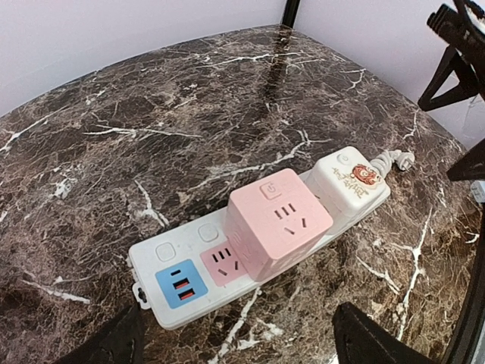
Input: Relative to the hand, does the white power strip at pixel <169, 250> fall on the left or right?
Output: left
Input: How far ahead, along the approach direction, is the white power strip at pixel <169, 250> from the gripper fingers? A rough figure will do.
Output: 108 mm
